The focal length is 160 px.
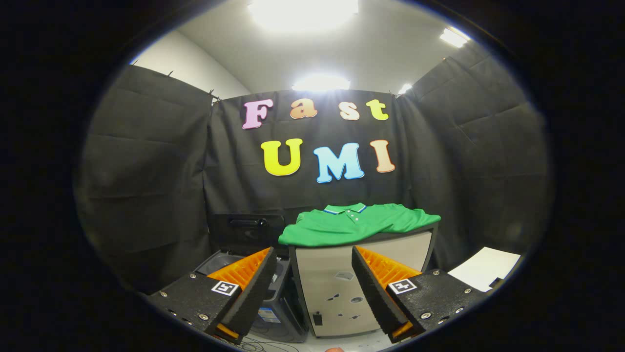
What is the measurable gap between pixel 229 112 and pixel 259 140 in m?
0.467

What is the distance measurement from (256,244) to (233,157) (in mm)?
819

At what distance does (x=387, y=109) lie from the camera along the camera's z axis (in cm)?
127.3

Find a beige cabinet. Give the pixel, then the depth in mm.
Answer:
[337, 288], 334 mm

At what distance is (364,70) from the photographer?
2.016m

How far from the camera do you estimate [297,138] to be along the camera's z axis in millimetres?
1224

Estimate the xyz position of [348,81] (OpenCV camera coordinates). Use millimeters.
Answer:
(584, -2131, 2364)

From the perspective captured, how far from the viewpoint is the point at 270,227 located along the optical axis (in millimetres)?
631

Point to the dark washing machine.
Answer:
(273, 313)

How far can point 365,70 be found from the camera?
1.997 meters

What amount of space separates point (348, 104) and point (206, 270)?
166.7cm

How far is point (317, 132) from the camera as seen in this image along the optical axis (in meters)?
1.229

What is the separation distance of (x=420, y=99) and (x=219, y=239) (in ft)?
6.033

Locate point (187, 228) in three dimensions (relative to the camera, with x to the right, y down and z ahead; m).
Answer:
(-0.867, 0.352, 0.760)

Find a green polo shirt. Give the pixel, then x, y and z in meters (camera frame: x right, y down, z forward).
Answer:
(356,225), at (0.103, 0.127, 0.395)

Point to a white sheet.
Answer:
(483, 274)

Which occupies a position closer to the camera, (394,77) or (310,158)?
(310,158)

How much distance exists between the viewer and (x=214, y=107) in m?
1.139

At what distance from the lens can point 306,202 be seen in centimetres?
115.4

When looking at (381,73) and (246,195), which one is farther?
(381,73)

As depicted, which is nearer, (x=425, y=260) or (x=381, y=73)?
(x=425, y=260)
